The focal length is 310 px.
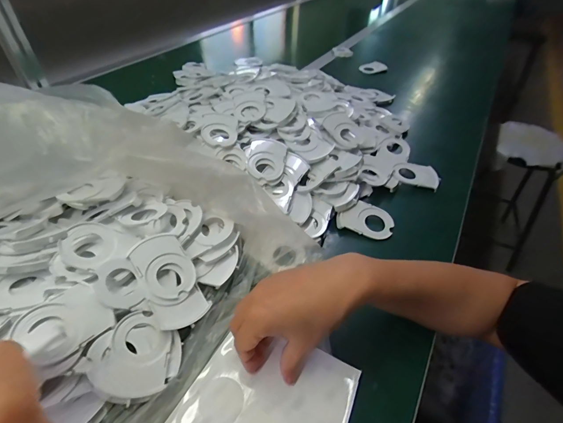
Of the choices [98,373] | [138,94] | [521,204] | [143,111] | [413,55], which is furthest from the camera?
[521,204]

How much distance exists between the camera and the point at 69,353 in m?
0.28

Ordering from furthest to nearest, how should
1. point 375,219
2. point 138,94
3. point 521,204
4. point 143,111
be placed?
point 521,204, point 138,94, point 143,111, point 375,219

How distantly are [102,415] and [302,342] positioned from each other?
0.19 metres

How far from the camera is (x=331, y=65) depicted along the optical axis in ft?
3.33

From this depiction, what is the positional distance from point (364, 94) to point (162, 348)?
2.168 ft

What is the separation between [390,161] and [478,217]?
130.9 cm

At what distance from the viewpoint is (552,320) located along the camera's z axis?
28.7cm

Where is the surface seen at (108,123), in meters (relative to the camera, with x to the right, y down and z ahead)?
(-0.194, -0.098, 0.353)

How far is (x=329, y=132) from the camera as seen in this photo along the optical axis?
52.1 cm

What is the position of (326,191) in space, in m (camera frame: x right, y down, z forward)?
(0.065, -0.029, 0.456)

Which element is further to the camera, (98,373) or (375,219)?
(375,219)

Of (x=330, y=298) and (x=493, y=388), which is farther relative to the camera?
(x=493, y=388)

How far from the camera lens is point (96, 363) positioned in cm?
28.1

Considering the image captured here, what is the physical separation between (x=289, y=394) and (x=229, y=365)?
0.07 meters

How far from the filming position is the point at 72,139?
327 millimetres

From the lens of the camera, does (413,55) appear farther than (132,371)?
Yes

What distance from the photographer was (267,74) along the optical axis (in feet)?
2.10

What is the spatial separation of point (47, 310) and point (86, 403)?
0.293 feet

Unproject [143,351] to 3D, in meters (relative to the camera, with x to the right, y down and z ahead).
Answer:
(-0.133, 0.135, 0.304)

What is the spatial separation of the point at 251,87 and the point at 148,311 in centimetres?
42.3

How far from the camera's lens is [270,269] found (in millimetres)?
390

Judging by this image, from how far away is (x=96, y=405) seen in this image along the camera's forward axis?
27.4cm
